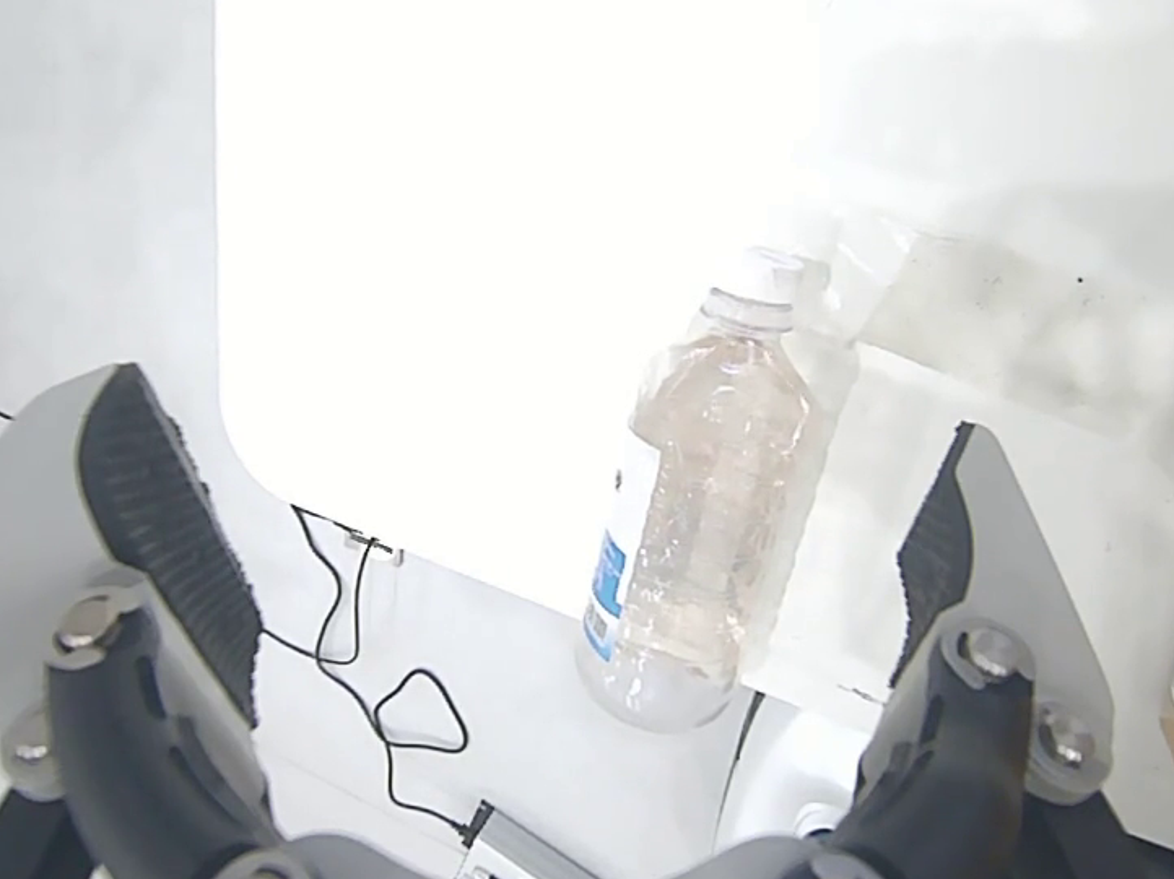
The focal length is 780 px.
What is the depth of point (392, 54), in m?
0.323
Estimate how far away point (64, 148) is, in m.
1.259
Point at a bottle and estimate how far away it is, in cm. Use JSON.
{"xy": [704, 484], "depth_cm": 27.8}
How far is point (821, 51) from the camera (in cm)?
26.0
